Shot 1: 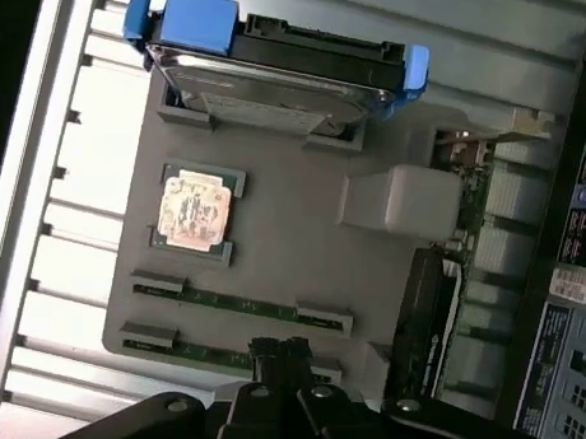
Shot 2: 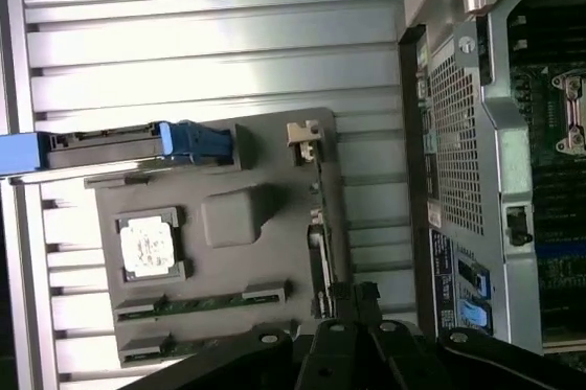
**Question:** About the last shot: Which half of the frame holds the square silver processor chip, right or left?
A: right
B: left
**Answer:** B

